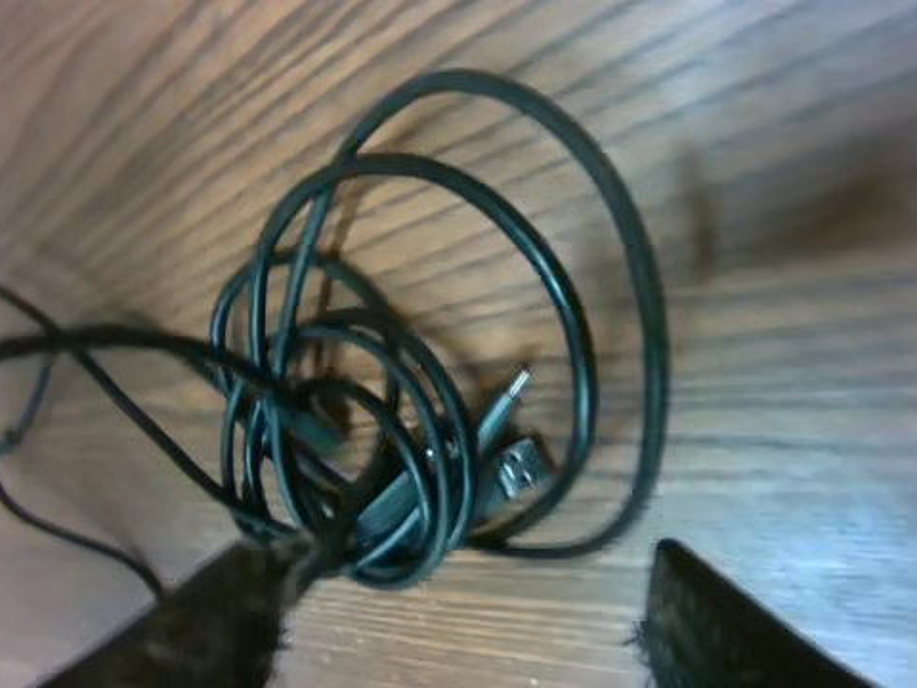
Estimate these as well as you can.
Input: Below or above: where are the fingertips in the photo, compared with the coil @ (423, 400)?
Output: In the photo, the fingertips are below the coil @ (423, 400).
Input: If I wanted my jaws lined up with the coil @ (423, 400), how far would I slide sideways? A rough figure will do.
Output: Maybe 14 mm to the left.
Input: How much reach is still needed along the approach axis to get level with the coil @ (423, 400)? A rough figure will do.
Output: That'd be 72 mm.
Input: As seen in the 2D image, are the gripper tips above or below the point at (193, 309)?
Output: The gripper tips appear below the point at (193, 309) in the 2D image.
